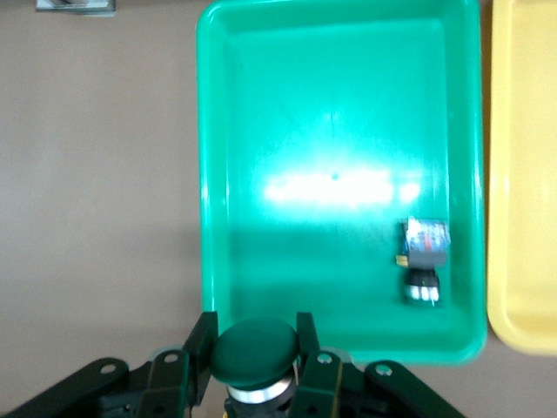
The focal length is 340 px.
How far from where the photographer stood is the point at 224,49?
332 mm

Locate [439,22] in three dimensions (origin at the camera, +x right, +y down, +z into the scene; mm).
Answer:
(148, -177, 313)

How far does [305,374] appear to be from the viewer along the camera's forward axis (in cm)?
10.8

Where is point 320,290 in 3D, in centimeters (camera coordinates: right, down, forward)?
(3.8, 7.7, 32.4)

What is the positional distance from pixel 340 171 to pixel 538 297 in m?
0.214

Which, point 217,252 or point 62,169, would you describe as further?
point 62,169

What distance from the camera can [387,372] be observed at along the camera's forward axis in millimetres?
105

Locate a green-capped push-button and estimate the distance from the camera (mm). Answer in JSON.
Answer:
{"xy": [254, 351], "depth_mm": 129}

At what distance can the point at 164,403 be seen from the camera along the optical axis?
88 mm

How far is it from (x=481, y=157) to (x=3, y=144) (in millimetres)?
478

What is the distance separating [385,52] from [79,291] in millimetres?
391

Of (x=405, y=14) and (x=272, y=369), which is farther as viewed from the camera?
(x=405, y=14)

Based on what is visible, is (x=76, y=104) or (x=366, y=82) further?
(x=76, y=104)

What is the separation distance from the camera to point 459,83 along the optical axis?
0.301 metres

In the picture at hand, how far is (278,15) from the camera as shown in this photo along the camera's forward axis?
0.313 metres

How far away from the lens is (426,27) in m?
0.315

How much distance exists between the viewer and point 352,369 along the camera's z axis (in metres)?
0.118

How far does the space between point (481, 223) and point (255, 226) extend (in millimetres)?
203
